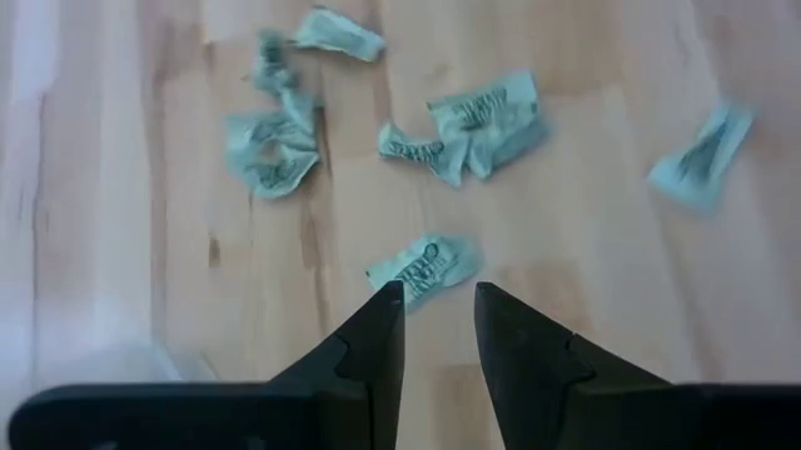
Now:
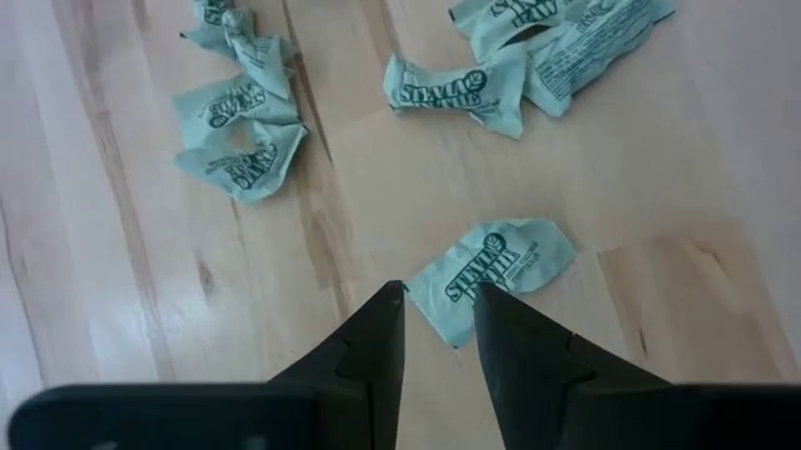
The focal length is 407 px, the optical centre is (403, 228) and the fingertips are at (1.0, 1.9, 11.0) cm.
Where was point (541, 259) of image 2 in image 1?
[459, 265]
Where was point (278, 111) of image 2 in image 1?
[301, 141]
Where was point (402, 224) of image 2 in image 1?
[372, 230]
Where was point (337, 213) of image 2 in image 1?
[328, 216]
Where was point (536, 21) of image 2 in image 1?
[478, 121]
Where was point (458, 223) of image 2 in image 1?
[410, 234]
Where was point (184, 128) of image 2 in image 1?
[231, 138]
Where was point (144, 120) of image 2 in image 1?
[193, 127]
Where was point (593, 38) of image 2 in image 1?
[508, 138]
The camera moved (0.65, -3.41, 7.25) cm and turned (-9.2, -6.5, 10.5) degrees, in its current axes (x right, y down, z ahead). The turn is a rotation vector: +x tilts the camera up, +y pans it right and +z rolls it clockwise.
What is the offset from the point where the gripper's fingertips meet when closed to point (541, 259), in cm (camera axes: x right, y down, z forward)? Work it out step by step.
In image 1: (459, 265)
Lens distortion: small
Corrected for the turn = (459, 265) rotated by (9.2, 6.5, -10.5) degrees = (507, 184)
Parallax in y = 184 - 259 = -75 px
Pixels from centre = 184 - 228 = -44 px
Depth = (focal length · move down - pixels from centre · move ahead) / parallax = (407 · (-3.41) - (-44) · 7.25) / (-75) = (-1387.87 - (-319)) / (-75) = -1068.87 / (-75) = 14.3 cm
Right of the camera = (x - centre x) · depth / focal length = (541 - 403) · 14.3 / 407 = 4.8 cm
Down from the camera = (y - centre y) · depth / focal length = (259 - 228) · 14.3 / 407 = 1.1 cm
From the fingertips = (right, down, depth) - fingertips = (4.8, 1.1, 14.3) - (1.0, 1.9, 11.0) = (3.8, -0.8, 3.3) cm
Would closing now pinch that exact spot? no
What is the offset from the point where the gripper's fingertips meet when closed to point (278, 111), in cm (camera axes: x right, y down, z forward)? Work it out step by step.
In image 1: (301, 141)
Lens distortion: small
Corrected for the turn = (301, 141) rotated by (9.2, 6.5, -10.5) degrees = (325, 90)
Parallax in x = 325 - 278 = 47 px
Pixels from centre = 325 - 403 = -78 px
Depth = (focal length · move right - pixels from centre · move ahead) / parallax = (407 · 0.65 - (-78) · 7.25) / 47 = (264.55 - (-565.5)) / 47 = 830.05 / 47 = 17.7 cm
Right of the camera = (x - centre x) · depth / focal length = (278 - 403) · 17.7 / 407 = -5.4 cm
Down from the camera = (y - centre y) · depth / focal length = (111 - 228) · 17.7 / 407 = -5.1 cm
From the fingertips = (right, down, depth) - fingertips = (-5.4, -5.1, 17.7) - (1.0, 1.9, 11.0) = (-6.4, -7.0, 6.7) cm
Would closing now pinch that exact spot? no
